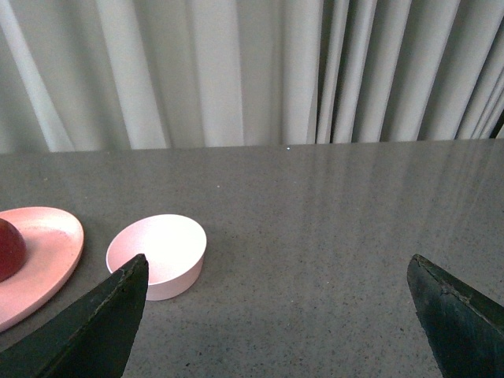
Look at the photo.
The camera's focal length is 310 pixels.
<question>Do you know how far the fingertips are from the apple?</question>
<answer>approx. 433 millimeters</answer>
